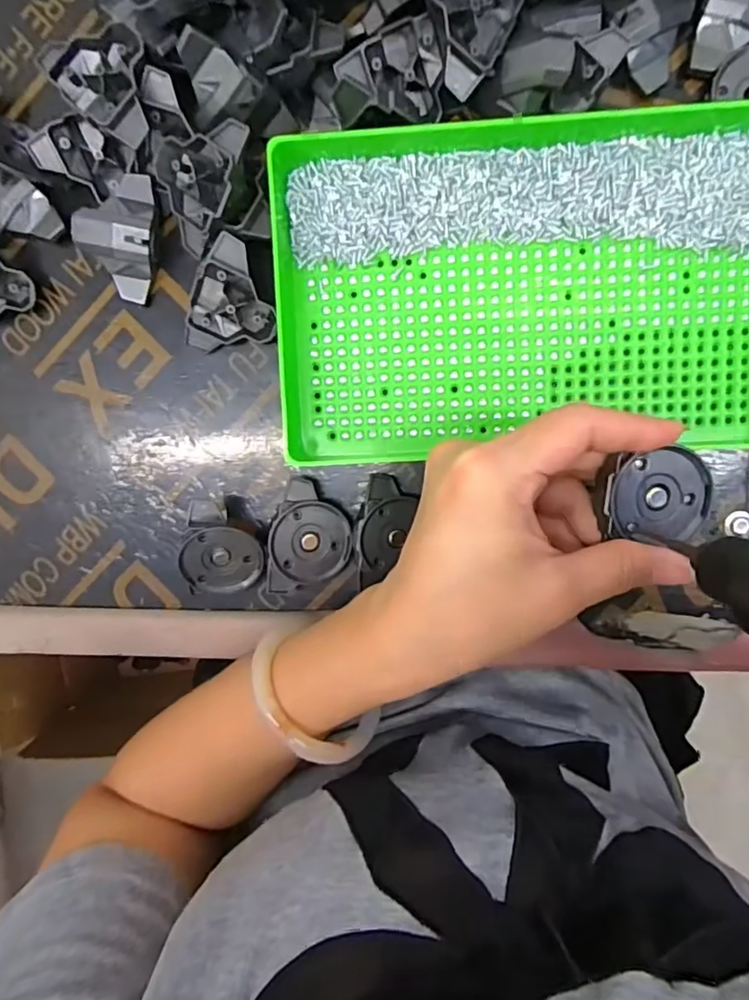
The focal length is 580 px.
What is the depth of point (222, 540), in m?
0.29
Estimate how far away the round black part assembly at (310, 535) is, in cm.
30.5
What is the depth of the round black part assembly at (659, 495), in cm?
23.5
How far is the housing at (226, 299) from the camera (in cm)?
29.4
